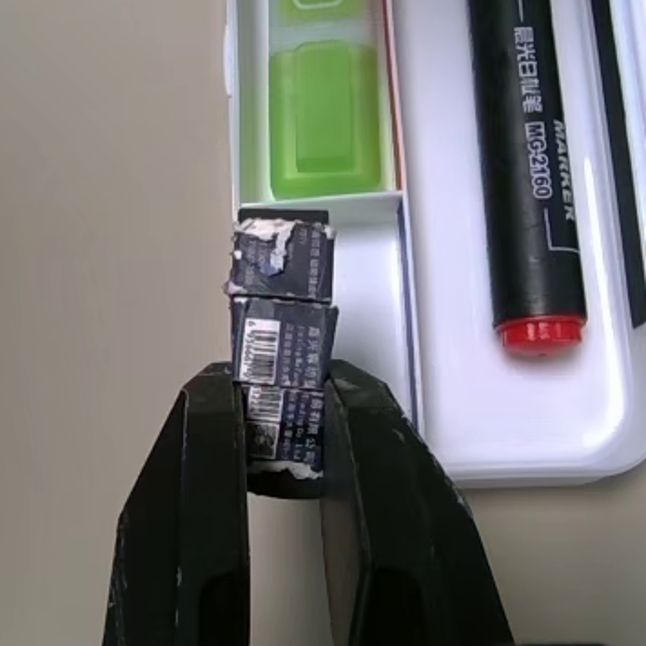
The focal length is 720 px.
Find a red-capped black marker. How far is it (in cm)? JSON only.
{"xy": [532, 242], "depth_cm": 14.5}
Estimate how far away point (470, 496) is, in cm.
15.5
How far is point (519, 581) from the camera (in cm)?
14.8
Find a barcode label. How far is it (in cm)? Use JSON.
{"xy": [262, 332], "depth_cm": 11.0}
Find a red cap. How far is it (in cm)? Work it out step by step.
Pixel: (541, 336)
Edge pixels: (503, 341), (582, 330)
Apparent size = √((582 - 503)² + (341 - 330)²) = 80 px
Physical size ≈ 1.5 cm
Distance = focal length × physical size / apparent size = 720 × 1.5 / 80 = 13.5 cm
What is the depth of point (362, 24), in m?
0.16
